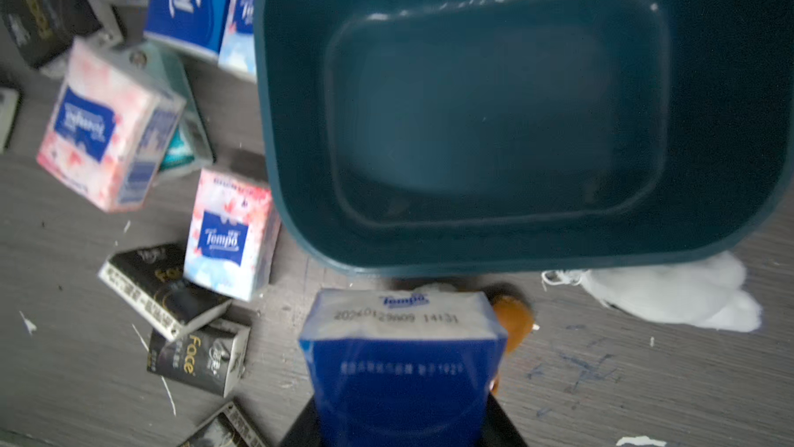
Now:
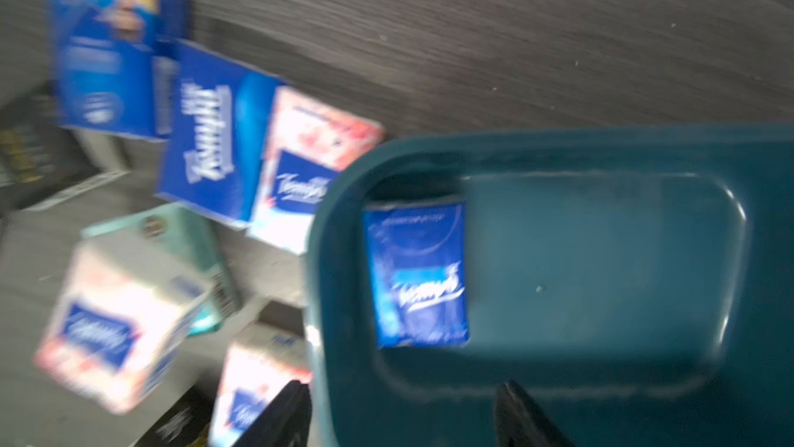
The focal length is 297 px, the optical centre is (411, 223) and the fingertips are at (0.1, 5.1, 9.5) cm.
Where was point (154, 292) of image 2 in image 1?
[130, 80]
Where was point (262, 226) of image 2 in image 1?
[229, 53]
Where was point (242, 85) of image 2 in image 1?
out of view
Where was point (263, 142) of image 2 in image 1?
out of view
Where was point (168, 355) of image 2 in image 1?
[146, 167]
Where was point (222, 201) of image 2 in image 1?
[196, 32]
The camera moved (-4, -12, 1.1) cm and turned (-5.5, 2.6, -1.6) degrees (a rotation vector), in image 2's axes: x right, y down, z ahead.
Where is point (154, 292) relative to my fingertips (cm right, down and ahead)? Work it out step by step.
Same point in image 1: (130, 80)
Lens distortion: small
Corrected for the turn = (130, 80) rotated by (5.5, -2.6, 1.6) degrees = (91, 26)
Shift in y = 26 − 292 = -266 px
Pixels from centre = 26 − 223 = -197 px
Depth = (focal length × move down − pixels from centre × move ahead) ÷ shift = (297 × (-12) − (-197) × 1.1) ÷ (-266) = (-3564 − (-216.7)) ÷ (-266) = -3347.3 ÷ (-266) = 12.6 cm
Right of the camera ≈ -10.9 cm
Down from the camera ≈ 2.7 cm
From the fingertips = (right, down, depth) − fingertips = (-10.9, 2.7, 12.6) − (0.1, 5.1, 9.5) = (-11.0, -2.4, 3.1) cm
Would closing now pinch that exact spot? no
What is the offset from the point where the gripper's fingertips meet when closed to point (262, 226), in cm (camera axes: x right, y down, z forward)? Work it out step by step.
Same point in image 1: (229, 53)
Lens distortion: small
Corrected for the turn = (229, 53) rotated by (5.5, -2.6, 1.6) degrees = (203, 1)
Shift in y = 1 − 226 = -225 px
Pixels from centre = 1 − 223 = -222 px
Depth = (focal length × move down − pixels from centre × move ahead) ÷ shift = (297 × (-12) − (-222) × 1.1) ÷ (-225) = (-3564 − (-244.2)) ÷ (-225) = -3319.8 ÷ (-225) = 14.8 cm
Right of the camera = (x − centre x) × depth ÷ focal length = (262 − 411) × 14.8 ÷ 297 = -7.4 cm
Down from the camera = (y − centre y) × depth ÷ focal length = (226 − 223) × 14.8 ÷ 297 = 0.1 cm
From the fingertips = (right, down, depth) − fingertips = (-7.4, 0.1, 14.8) − (0.1, 5.1, 9.5) = (-7.5, -5.0, 5.3) cm
Would closing now pinch that exact spot? no
